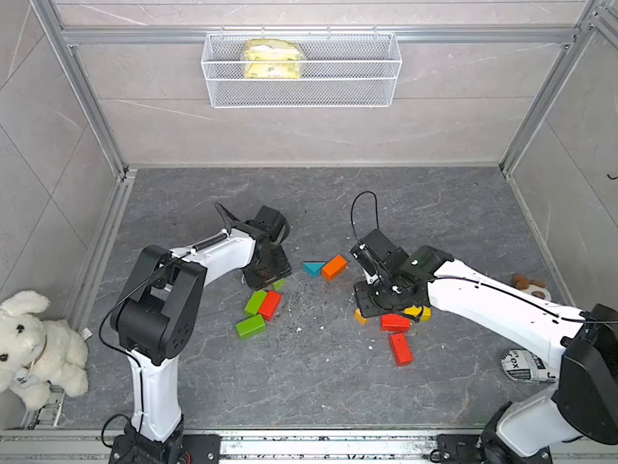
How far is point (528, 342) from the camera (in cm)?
48.9
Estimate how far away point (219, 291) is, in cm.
97.5
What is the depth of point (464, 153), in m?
1.241
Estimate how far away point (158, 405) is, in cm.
59.5
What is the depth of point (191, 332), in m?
0.556
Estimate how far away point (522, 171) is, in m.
1.231
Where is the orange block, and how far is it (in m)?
(335, 267), 0.981 m
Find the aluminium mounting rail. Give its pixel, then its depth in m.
(16, 457), 0.764 m
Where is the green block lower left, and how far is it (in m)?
(246, 328), 0.888 m
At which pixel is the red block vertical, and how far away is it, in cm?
(402, 352), 86.8 cm
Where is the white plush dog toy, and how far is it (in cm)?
(12, 348), 71.0 cm
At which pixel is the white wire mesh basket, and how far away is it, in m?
(335, 74), 0.901 m
